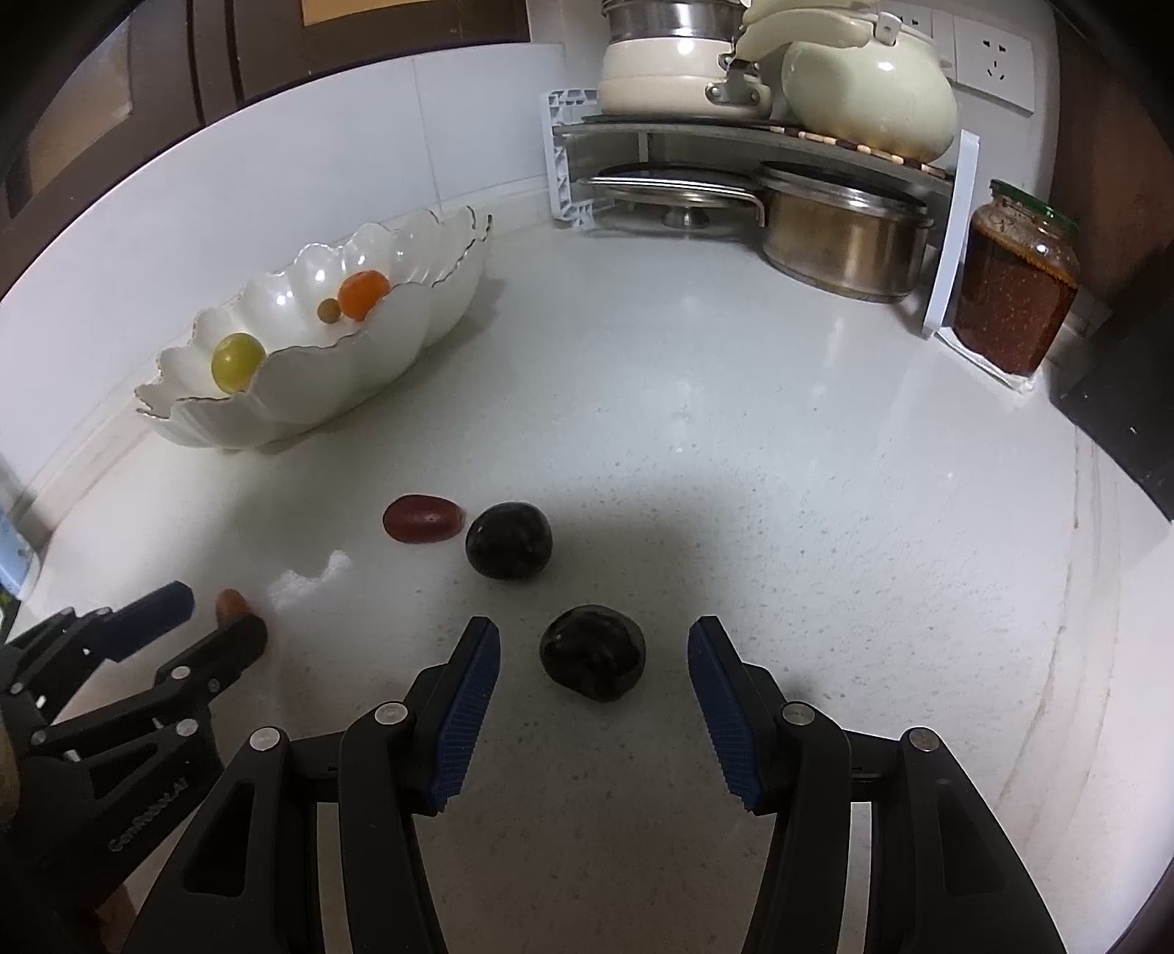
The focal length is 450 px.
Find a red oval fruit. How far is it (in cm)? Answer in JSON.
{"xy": [424, 519], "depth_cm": 16.3}
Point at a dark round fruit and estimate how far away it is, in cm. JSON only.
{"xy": [593, 654], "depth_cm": 11.6}
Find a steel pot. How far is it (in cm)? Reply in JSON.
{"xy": [844, 232], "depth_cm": 25.9}
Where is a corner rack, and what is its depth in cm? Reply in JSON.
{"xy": [734, 136], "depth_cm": 24.7}
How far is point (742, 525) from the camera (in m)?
0.164
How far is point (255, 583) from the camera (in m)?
0.161
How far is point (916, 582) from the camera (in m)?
0.139
